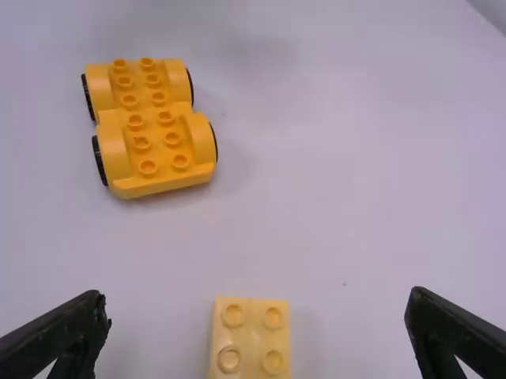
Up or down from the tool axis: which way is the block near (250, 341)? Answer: down
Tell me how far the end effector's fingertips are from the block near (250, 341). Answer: ~1.4 inches
